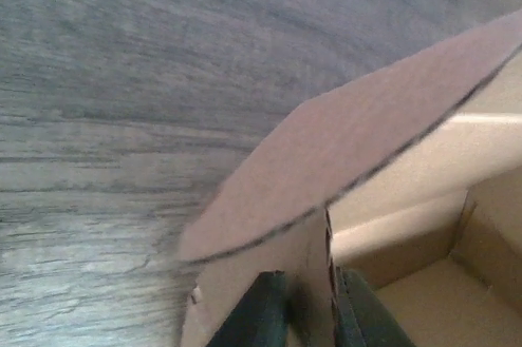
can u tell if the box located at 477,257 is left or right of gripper right
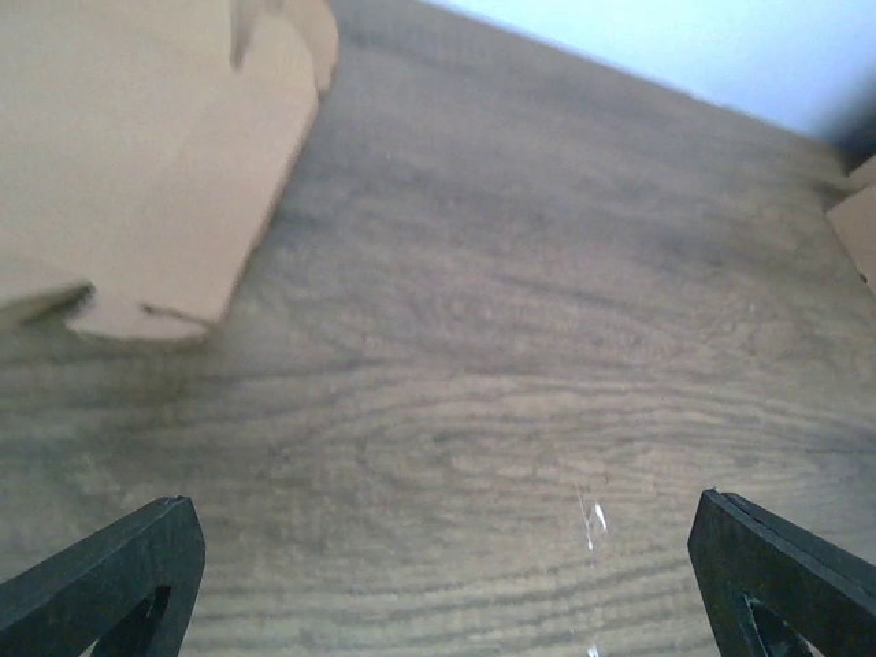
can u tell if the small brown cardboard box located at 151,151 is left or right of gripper left
